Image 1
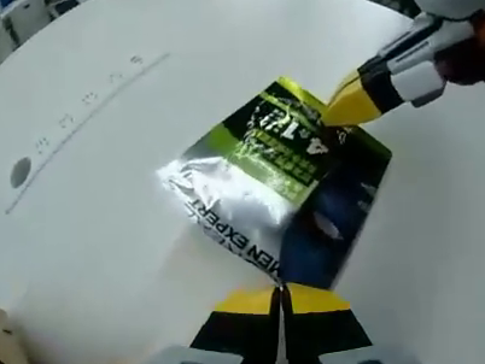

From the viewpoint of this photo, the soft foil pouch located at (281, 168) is 16.1 cm away.
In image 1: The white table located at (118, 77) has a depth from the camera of 28.1 cm.
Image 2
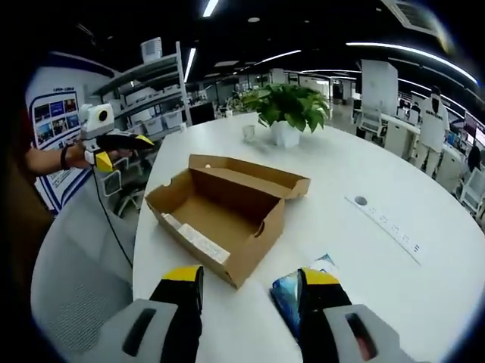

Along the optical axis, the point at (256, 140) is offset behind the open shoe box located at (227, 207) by 41.8 cm.
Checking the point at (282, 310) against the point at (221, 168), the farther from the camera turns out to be the point at (221, 168).
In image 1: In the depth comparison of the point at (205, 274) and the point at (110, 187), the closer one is the point at (205, 274).
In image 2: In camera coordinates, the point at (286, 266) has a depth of 26.1 cm.
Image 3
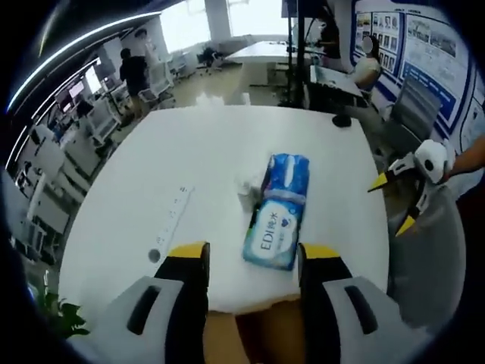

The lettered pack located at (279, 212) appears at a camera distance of 30.4 cm.
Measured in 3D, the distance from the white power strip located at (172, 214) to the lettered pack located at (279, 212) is 28.4 cm.
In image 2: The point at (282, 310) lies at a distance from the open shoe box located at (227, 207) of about 27.2 cm.
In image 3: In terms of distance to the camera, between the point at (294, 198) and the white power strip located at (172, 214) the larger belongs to the white power strip located at (172, 214).
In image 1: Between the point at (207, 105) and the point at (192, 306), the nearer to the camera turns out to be the point at (192, 306).
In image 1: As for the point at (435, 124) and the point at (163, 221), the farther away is the point at (435, 124).
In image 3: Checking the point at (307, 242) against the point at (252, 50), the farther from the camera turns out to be the point at (252, 50).
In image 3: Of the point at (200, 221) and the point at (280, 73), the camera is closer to the point at (200, 221).
